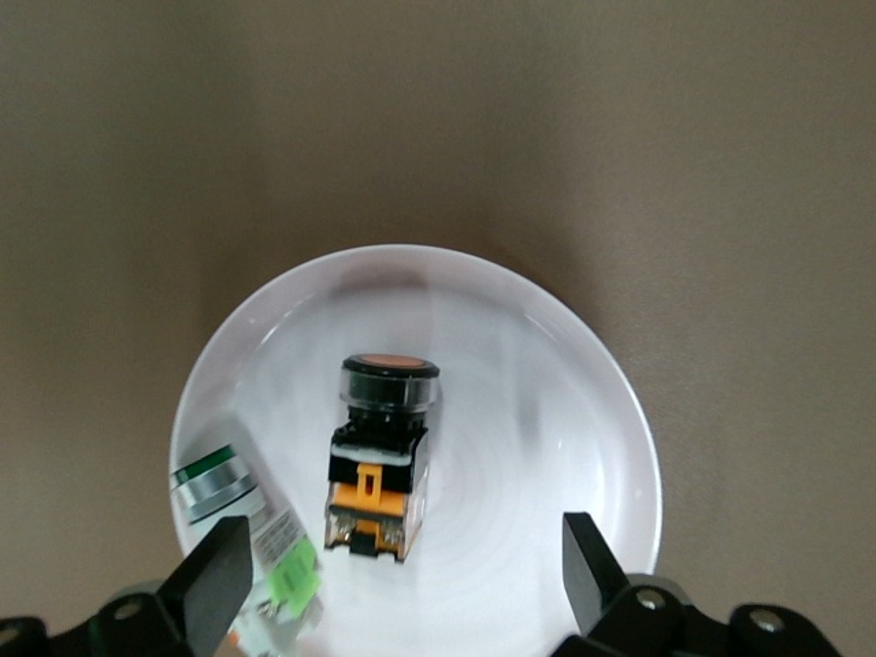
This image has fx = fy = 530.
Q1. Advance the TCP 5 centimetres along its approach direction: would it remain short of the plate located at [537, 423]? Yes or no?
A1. No

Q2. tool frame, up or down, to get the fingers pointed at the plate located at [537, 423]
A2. Up

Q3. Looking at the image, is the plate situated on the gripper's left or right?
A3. Right

